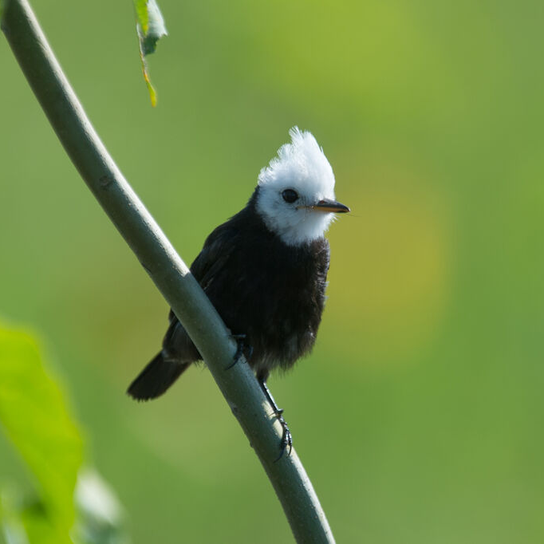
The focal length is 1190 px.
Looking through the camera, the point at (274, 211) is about 0.425 meters away.
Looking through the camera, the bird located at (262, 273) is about 0.414 meters away.
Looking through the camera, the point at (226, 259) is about 0.420 meters away.
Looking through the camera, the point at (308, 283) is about 0.421 meters away.
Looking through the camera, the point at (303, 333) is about 0.425 meters away.
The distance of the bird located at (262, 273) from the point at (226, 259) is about 0.016 meters.
